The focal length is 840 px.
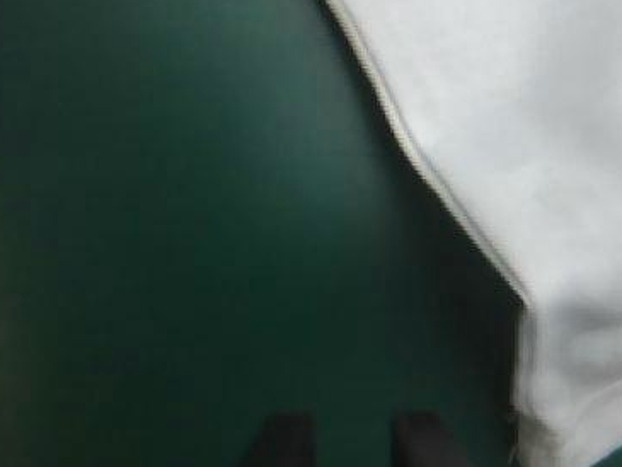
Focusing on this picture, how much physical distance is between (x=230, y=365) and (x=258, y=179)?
1.67 inches

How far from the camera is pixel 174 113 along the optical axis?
0.587 feet

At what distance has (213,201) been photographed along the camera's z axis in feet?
0.600

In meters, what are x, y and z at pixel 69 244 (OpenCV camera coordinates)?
(-0.051, 0.002, 0.181)

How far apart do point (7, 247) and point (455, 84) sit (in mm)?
102

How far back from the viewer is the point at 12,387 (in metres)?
0.184

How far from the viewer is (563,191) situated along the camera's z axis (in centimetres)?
19.0

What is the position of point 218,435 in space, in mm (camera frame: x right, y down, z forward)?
(-21, 46, 192)

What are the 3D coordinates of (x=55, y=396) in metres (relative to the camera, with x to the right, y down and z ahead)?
(-0.055, 0.035, 0.186)

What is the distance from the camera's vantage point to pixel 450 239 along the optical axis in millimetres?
191

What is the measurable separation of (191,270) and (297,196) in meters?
0.028

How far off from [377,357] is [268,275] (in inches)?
1.26

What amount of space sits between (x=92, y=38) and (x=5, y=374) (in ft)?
0.240

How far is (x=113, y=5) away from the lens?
0.174 meters

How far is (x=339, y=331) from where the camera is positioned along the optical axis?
19.1 centimetres

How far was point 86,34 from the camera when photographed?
0.175m

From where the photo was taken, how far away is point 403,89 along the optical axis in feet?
0.607

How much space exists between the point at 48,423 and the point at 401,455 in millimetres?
109
